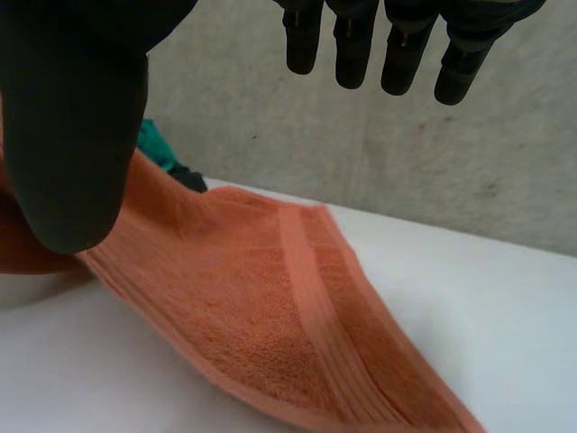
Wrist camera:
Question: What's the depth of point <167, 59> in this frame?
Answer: around 771 millimeters

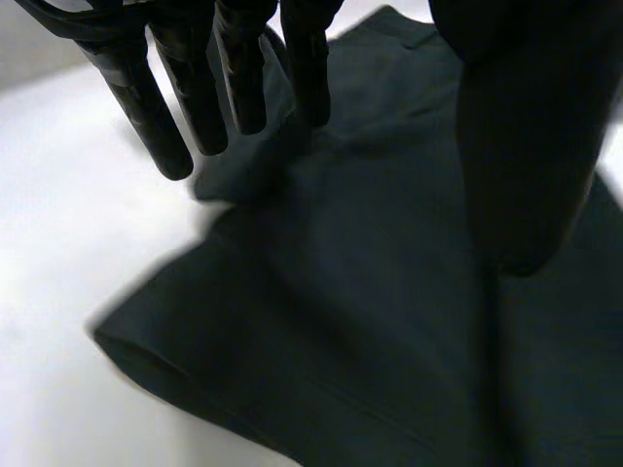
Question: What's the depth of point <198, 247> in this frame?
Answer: around 278 millimeters

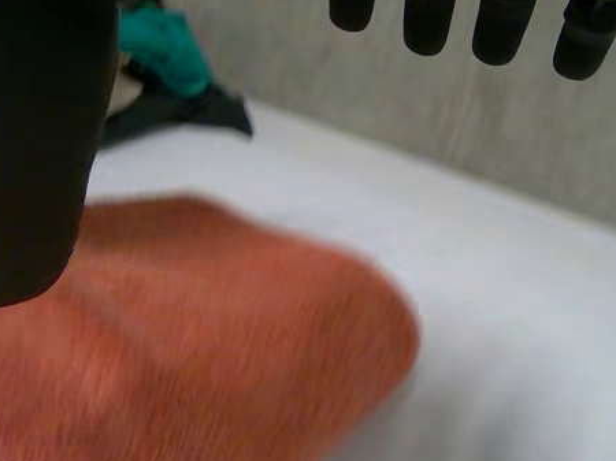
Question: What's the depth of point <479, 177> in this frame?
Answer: around 652 millimeters

